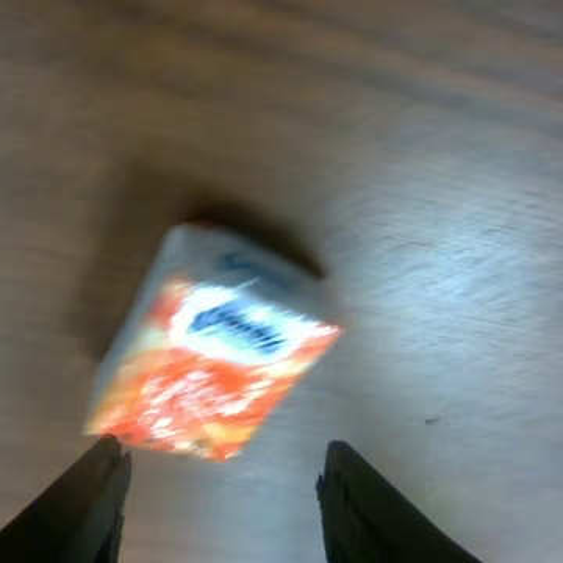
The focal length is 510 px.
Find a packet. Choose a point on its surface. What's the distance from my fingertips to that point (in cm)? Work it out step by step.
Where the fingertips would meet: at (219, 466), depth ~ 9.5 cm
Packet: at (230, 330), depth ~ 13.2 cm
Forward = object depth - fingertip depth = 13.2 - 9.5 = 3.7 cm
Right of the fingertips ~ 0.3 cm
Down from the fingertips ~ -2.2 cm
Straight-line distance = sqrt(forward**2 + right**2 + down**2) = sqrt(3.7**2 + 0.3**2 + (-2.2)**2) = 4.3 cm
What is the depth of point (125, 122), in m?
0.13
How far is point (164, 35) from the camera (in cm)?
11.5
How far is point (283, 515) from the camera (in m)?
0.25
